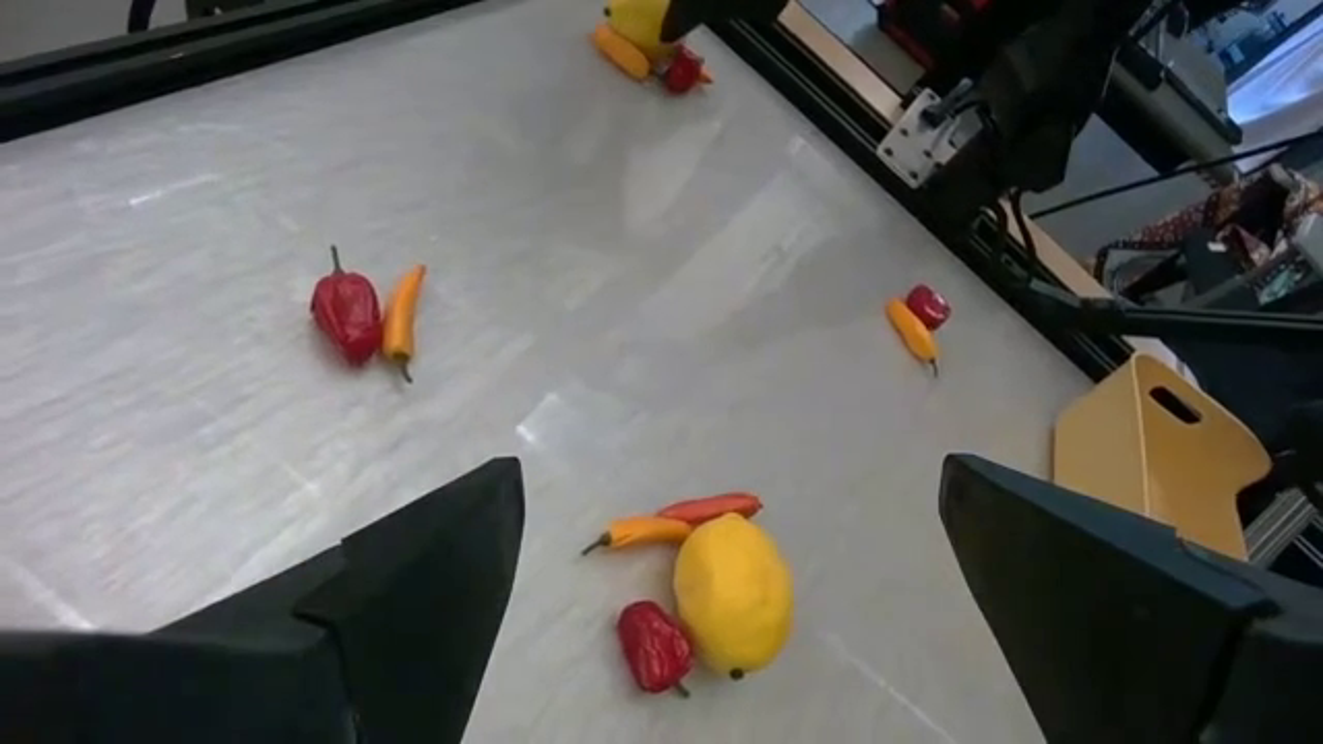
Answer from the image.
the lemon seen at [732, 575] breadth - 52 millimetres
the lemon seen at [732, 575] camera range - 284 millimetres
